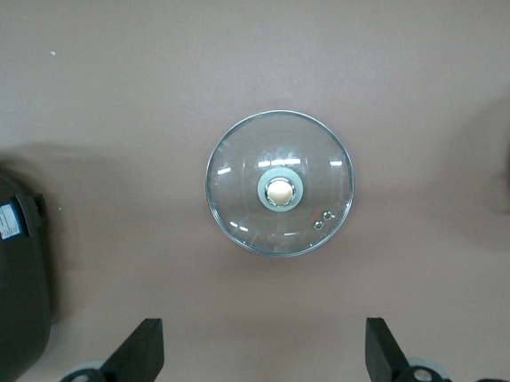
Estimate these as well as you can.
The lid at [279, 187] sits 15.1 in from the gripper's fingertips.
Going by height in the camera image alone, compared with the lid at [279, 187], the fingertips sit lower.
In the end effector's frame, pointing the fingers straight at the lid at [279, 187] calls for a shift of 0.1 in to the left and 1.7 in up.
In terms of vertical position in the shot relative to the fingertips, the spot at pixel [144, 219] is further up.
